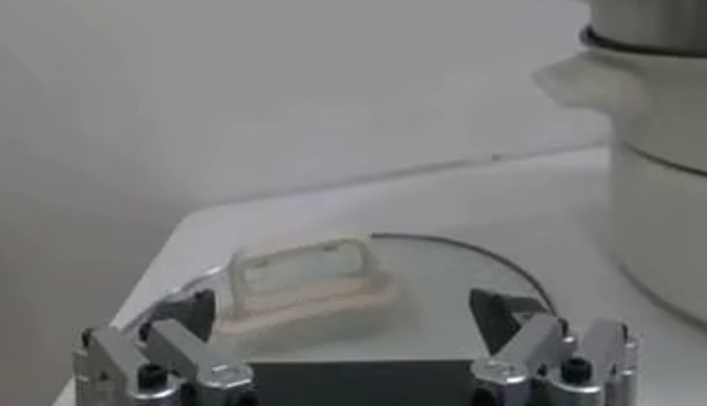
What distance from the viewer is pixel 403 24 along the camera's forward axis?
2.018 ft

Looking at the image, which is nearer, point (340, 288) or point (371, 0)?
point (340, 288)

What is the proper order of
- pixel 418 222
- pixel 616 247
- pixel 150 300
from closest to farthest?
1. pixel 616 247
2. pixel 150 300
3. pixel 418 222

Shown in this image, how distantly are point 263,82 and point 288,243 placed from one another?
30.1 cm

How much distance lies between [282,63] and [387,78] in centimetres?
10.6

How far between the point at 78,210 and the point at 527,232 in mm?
471

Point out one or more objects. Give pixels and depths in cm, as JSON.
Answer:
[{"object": "cream handle", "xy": [307, 280], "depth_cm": 41.1}]

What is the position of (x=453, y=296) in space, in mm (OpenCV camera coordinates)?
(64, 60, 426)

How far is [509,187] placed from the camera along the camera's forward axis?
591mm

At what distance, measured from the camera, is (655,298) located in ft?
1.269

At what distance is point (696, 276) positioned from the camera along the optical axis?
335mm

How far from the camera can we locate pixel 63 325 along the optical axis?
736 mm

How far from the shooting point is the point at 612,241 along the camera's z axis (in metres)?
0.418

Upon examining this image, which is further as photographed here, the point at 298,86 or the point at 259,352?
the point at 298,86

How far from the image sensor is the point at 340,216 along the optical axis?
23.21 inches

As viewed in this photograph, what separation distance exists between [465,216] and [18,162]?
471 mm

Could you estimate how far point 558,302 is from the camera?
401 millimetres

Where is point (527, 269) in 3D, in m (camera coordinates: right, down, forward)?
(0.117, 0.044, 0.446)
